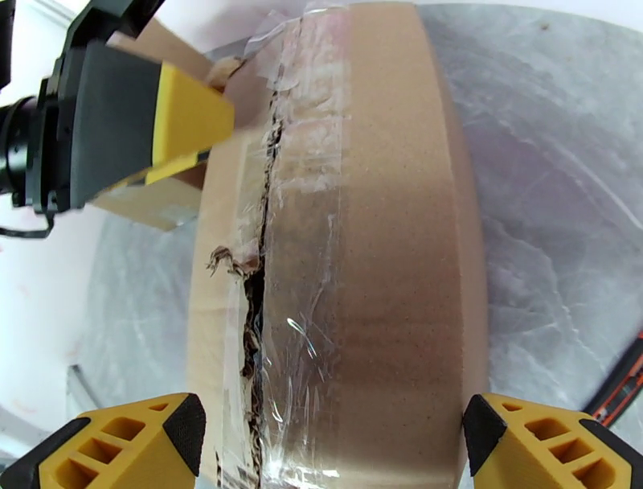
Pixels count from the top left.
Along the viewing direction, how far away is the spot at pixel (324, 413)?
=> About 10.2cm.
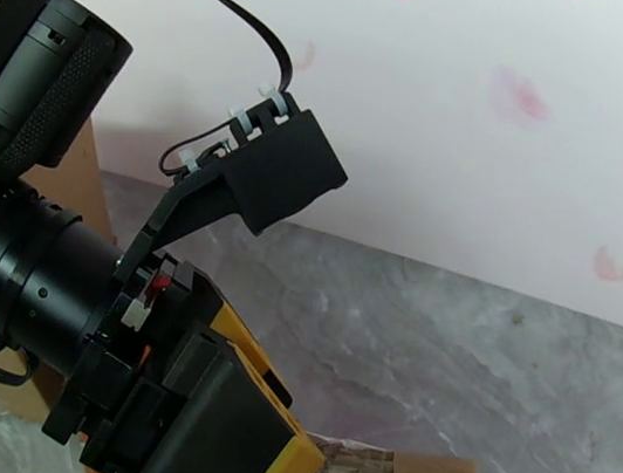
Along the viewing direction, how far away is the spot at pixel (504, 88)?
=> About 38.4cm.
